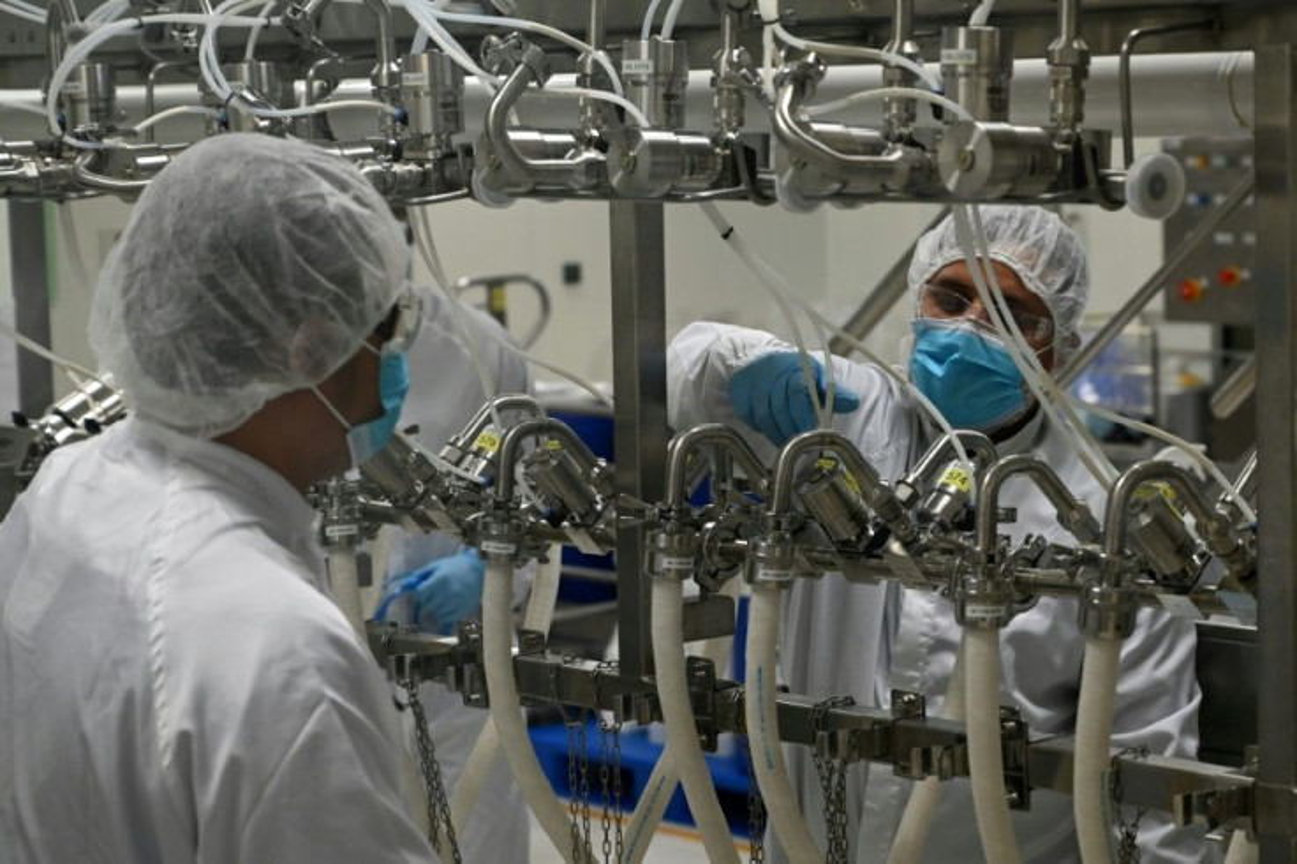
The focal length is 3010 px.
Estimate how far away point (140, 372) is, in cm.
347.2
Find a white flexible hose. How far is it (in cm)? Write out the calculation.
Location: (510, 706)
Edges: (489, 561), (563, 854)
Span in the image = √((563 − 489)² + (854 − 561)²) = 302 px
True span ≈ 40.8 cm
Distance from the camera = focal length × true span ÷ span in the image = 3010 × 40.8 ÷ 302 = 406.6 cm
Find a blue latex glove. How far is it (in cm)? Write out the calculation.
Location: (783, 395)
Edges: (730, 390), (859, 402)
Span in the image = √((859 − 730)² + (402 − 390)²) = 130 px
True span ≈ 18.4 cm
Distance from the camera = focal length × true span ÷ span in the image = 3010 × 18.4 ÷ 130 = 426.0 cm
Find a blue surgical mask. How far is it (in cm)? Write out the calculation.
Location: (390, 401)
Edges: (351, 466), (400, 351)
Span in the image = √((400 − 351)² + (466 − 351)²) = 125 px
True span ≈ 15.0 cm
Distance from the camera = focal length × true span ÷ span in the image = 3010 × 15.0 ÷ 125 = 361.2 cm
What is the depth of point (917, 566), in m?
3.795
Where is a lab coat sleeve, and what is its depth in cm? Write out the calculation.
Location: (742, 346)
Edges: (667, 364), (910, 420)
Span in the image = √((910 − 667)² + (420 − 364)²) = 249 px
True span ≈ 37.2 cm
Distance from the camera = focal length × true span ÷ span in the image = 3010 × 37.2 ÷ 249 = 449.7 cm
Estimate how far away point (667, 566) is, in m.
3.889
